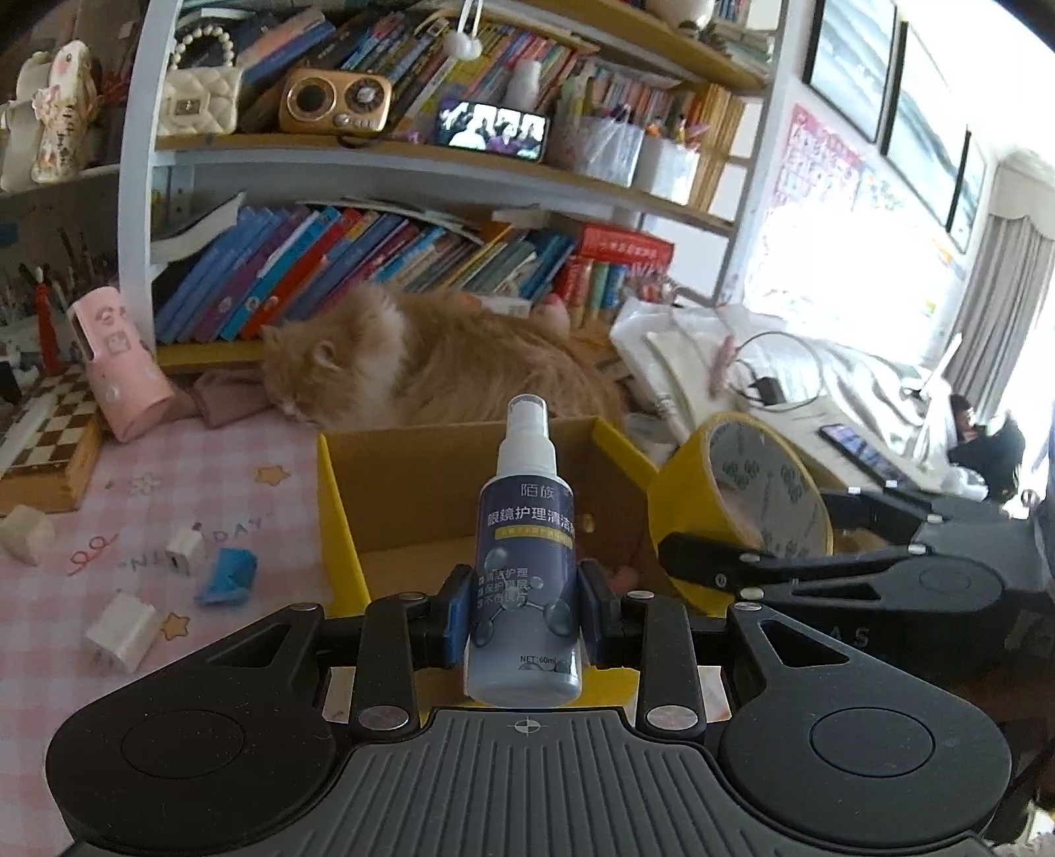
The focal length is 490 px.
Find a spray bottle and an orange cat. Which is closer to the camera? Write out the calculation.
Spray bottle: pixel (521, 652), depth ≈ 11.5 cm
Orange cat: pixel (379, 361), depth ≈ 50.8 cm
Compare the depths: 11.5 < 50.8
Answer: spray bottle
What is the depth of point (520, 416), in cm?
17.6
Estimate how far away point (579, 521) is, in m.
0.460
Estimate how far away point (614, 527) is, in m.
0.416
